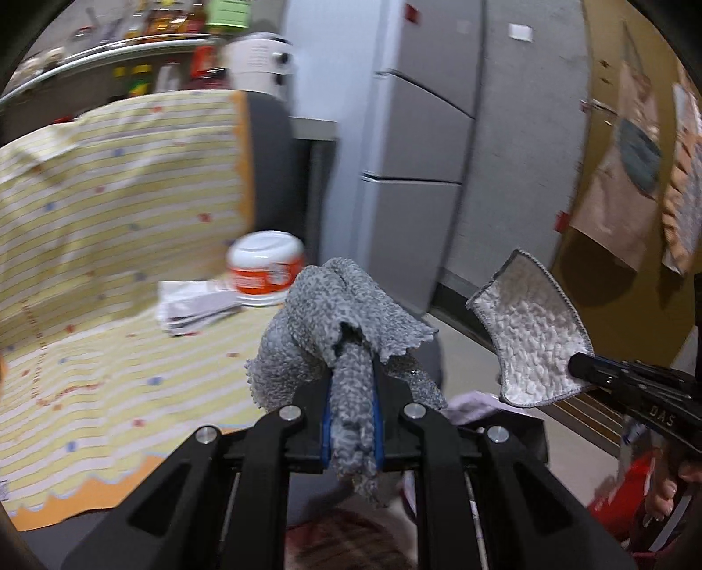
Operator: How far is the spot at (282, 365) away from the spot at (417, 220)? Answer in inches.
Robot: That's roughly 29.0in.
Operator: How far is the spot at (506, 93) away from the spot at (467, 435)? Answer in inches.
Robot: That's roughly 45.4in.
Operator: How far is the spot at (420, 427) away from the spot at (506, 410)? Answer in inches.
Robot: That's roughly 21.5in.
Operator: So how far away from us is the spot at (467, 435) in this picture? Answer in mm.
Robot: Around 68mm.
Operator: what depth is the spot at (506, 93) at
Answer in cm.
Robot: Maybe 67.6cm.
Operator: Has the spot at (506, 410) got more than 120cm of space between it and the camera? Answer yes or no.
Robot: No.
